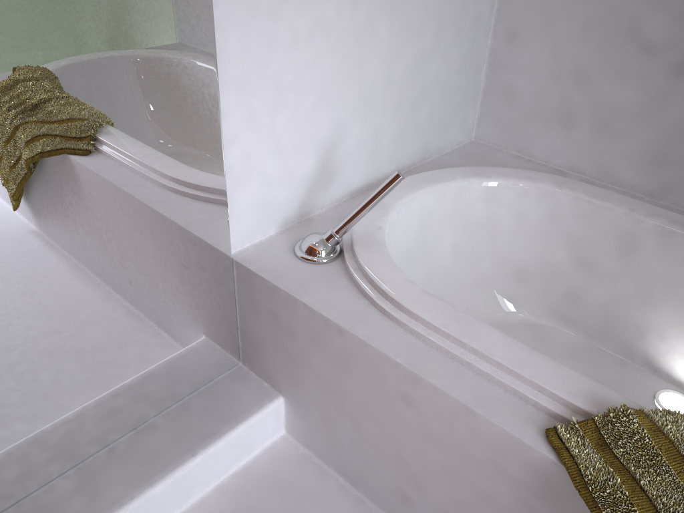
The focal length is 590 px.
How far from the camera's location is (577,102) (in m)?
1.74

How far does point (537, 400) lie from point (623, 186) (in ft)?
3.26

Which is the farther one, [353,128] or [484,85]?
[484,85]

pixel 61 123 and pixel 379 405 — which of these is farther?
pixel 379 405

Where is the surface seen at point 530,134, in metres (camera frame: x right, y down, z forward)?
(0.60, -0.39, 1.88)

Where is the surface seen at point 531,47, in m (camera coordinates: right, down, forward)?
(0.56, -0.62, 1.77)

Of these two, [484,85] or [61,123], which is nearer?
[61,123]

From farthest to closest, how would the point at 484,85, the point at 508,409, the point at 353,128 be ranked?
the point at 484,85 → the point at 353,128 → the point at 508,409

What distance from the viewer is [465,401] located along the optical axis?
1.02 m

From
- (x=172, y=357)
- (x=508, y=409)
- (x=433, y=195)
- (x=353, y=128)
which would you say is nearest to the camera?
(x=508, y=409)

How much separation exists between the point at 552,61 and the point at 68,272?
1432 millimetres

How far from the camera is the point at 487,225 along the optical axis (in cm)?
175

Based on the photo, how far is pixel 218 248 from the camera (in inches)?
51.3

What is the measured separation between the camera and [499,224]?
1747mm

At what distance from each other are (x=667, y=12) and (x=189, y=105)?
1.22 metres

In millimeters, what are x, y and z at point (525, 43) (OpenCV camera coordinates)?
(549, -639, 1773)

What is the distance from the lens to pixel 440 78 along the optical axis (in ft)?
5.67

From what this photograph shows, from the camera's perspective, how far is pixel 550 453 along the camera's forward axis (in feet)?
3.05

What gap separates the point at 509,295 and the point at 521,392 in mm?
825

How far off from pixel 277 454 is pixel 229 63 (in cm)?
91

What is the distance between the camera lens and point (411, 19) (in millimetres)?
1520

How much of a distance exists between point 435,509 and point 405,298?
43cm

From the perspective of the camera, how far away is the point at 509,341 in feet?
3.61
